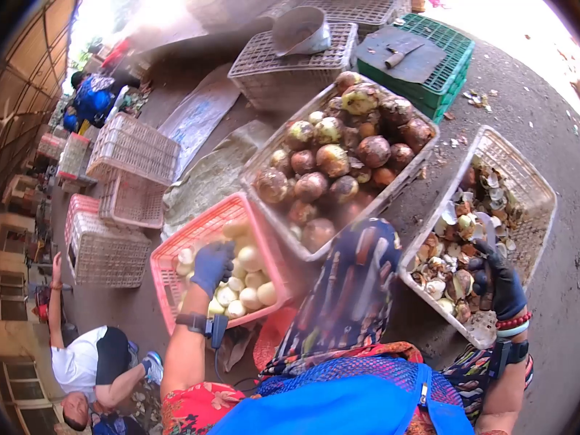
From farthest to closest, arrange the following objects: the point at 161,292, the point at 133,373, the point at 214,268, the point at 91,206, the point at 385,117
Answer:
1. the point at 91,206
2. the point at 133,373
3. the point at 161,292
4. the point at 385,117
5. the point at 214,268

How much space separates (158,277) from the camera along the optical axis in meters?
0.747

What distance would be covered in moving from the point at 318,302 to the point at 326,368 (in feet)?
0.367

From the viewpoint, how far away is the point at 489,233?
0.920ft

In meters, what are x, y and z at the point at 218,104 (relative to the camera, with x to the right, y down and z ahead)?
(-0.438, -0.706, 1.205)

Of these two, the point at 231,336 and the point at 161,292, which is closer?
the point at 161,292

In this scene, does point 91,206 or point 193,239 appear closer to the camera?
point 193,239

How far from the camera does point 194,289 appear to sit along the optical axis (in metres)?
0.372

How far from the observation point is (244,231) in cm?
77.3

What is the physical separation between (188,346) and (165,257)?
24.23 inches

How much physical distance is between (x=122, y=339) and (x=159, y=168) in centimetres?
109.9

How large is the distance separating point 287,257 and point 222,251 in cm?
28.9

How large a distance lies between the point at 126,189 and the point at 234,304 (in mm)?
1030

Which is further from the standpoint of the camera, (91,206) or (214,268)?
(91,206)

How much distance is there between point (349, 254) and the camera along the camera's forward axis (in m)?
0.325

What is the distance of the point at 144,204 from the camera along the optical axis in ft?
4.023

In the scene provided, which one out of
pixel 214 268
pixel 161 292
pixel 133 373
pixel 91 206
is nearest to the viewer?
pixel 214 268

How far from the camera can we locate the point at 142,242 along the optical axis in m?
1.099

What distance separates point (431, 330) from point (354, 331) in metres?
0.533

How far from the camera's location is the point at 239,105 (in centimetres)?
113.1

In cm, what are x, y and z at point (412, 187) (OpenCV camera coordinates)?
(45.3, -11.7, 74.1)

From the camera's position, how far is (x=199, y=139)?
3.891 feet

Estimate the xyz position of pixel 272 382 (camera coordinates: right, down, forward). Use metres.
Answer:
(-0.034, 0.310, 0.338)
